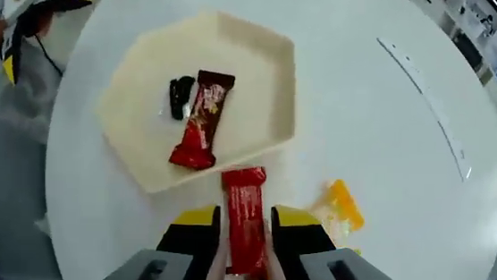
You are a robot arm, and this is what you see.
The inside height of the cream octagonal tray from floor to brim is 2.5 cm.
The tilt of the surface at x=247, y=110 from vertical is 88°.
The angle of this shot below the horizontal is 67°.
